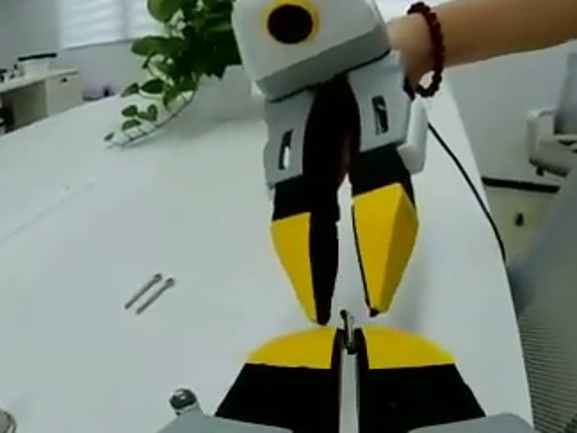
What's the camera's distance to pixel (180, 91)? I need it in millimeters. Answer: About 745 millimeters.
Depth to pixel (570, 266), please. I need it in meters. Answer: About 0.244 meters.
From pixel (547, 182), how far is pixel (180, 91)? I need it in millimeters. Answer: About 2268 millimeters.
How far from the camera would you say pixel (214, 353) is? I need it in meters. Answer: About 0.265 meters.
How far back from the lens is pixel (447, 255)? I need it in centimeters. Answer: About 35.6 centimeters.
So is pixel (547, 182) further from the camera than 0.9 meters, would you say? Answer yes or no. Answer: Yes.
